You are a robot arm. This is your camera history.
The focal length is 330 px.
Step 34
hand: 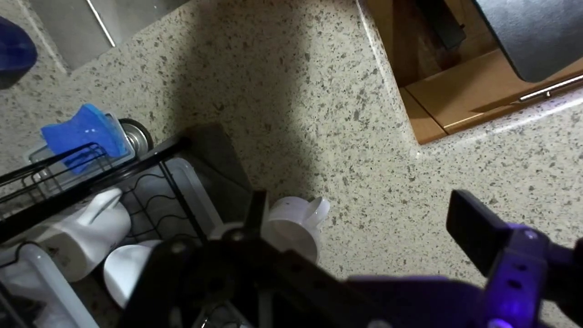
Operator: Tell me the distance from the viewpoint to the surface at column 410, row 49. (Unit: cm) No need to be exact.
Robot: 119
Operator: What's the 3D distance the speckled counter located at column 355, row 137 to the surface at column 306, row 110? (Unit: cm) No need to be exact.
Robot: 8
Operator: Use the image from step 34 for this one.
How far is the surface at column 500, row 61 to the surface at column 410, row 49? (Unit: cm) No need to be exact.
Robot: 34
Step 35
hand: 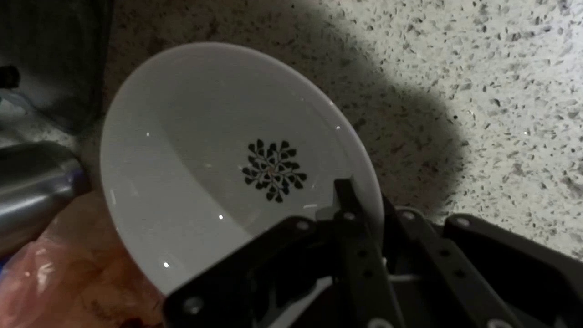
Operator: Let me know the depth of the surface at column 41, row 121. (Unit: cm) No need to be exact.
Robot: 27
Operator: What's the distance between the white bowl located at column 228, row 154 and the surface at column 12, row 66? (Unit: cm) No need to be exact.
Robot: 18
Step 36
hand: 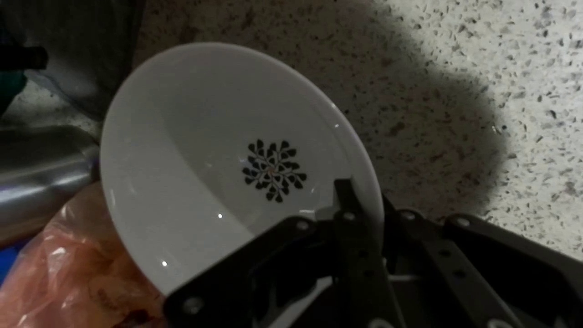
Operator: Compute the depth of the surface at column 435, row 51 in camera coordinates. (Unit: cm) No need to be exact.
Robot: 17
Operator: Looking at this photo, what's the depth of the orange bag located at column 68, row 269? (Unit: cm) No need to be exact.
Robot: 21
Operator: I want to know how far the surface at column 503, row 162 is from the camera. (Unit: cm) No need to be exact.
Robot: 17
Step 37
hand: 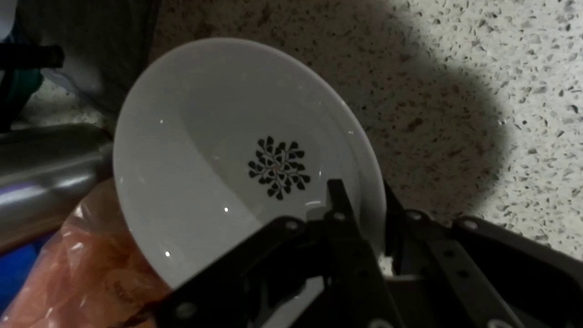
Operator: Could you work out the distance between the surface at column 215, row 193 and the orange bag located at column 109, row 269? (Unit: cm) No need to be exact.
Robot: 8
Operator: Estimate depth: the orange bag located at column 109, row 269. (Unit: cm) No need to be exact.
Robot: 22
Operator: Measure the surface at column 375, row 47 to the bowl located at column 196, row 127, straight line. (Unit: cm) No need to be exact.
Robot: 11
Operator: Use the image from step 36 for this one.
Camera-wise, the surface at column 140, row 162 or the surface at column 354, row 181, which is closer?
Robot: surface at column 354, row 181
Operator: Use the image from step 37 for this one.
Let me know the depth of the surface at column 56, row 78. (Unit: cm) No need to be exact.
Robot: 26
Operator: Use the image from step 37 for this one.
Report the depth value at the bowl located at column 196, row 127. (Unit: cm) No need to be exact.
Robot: 20
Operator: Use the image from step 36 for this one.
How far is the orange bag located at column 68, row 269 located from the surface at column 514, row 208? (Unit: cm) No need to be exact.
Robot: 26
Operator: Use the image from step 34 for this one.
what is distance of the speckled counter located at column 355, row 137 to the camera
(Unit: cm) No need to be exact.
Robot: 50
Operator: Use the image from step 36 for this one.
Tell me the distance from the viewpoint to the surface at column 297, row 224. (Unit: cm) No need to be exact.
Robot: 12
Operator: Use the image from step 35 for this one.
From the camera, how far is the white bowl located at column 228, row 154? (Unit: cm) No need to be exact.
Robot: 21
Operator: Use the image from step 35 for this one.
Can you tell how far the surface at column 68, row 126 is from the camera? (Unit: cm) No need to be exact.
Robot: 25
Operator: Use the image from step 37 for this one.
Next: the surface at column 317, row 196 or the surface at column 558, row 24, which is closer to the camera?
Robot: surface at column 558, row 24
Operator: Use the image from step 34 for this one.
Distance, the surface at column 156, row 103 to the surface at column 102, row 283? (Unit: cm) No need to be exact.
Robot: 33
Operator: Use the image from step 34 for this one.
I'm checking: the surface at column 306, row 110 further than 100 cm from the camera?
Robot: nope
